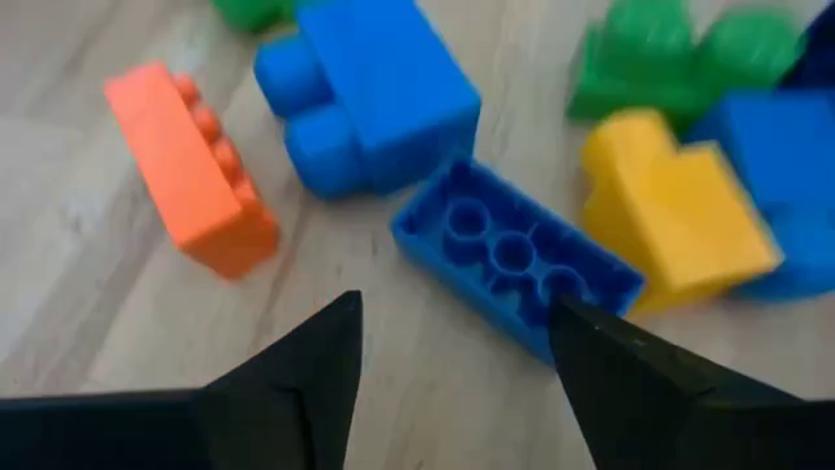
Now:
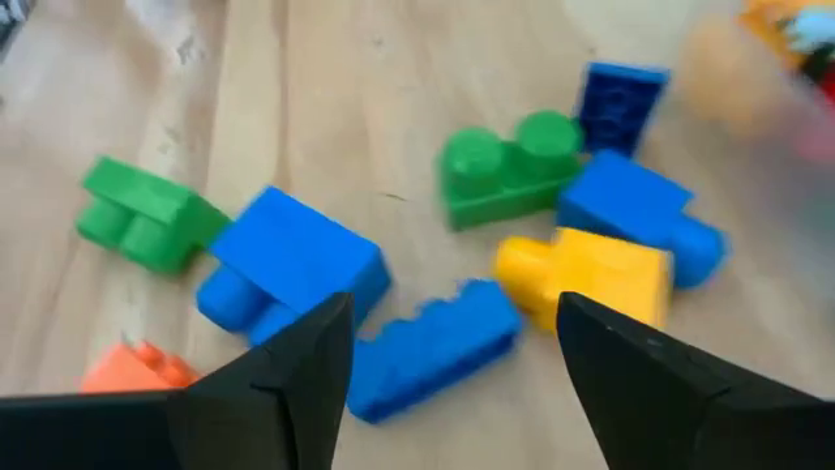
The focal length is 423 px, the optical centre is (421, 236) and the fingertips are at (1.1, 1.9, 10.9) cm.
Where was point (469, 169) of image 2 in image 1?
[633, 31]
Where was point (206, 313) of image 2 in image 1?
[260, 82]
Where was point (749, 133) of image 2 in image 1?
out of view
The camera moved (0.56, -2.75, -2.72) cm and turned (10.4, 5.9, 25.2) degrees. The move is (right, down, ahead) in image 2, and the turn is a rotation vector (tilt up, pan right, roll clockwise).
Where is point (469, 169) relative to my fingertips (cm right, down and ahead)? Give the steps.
Match in image 1: (633, 31)
Lens distortion: small
With the camera's turn undone = (633, 31) rotated by (-10.4, -5.9, -25.2) degrees = (490, 70)
Parallax in y = 70 - 169 = -99 px
Pixels from centre = 70 - 236 = -166 px
Depth = (focal length * move down - pixels from centre * move ahead) / parallax = (423 * (-2.75) - (-166) * (-2.72)) / (-99) = (-1163.25 - 451.52) / (-99) = -1614.77 / (-99) = 16.3 cm
Right of the camera = (x - centre x) * depth / focal length = (469 - 421) * 16.3 / 423 = 1.8 cm
Down from the camera = (y - centre y) * depth / focal length = (169 - 236) * 16.3 / 423 = -2.6 cm
From the fingertips = (right, down, depth) - fingertips = (1.8, -2.6, 16.3) - (1.1, 1.9, 10.9) = (0.7, -4.5, 5.4) cm
Between the fingers? no
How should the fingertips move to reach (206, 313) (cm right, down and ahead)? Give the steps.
Match in image 1: (260, 82)
Lens distortion: small
With the camera's turn undone = (260, 82) rotated by (-10.4, -5.9, -25.2) degrees = (180, 249)
Parallax in y = 249 - 313 = -64 px
Pixels from centre = 249 - 236 = 13 px
Depth = (focal length * move down - pixels from centre * move ahead) / parallax = (423 * (-2.75) - 13 * (-2.72)) / (-64) = (-1163.25 - (-35.36)) / (-64) = -1127.89 / (-64) = 17.6 cm
Right of the camera = (x - centre x) * depth / focal length = (206 - 421) * 17.6 / 423 = -8.9 cm
Down from the camera = (y - centre y) * depth / focal length = (313 - 236) * 17.6 / 423 = 3.2 cm
From the fingertips = (right, down, depth) - fingertips = (-8.9, 3.2, 17.6) - (1.1, 1.9, 10.9) = (-10.0, 1.3, 6.7) cm
Between the fingers? no
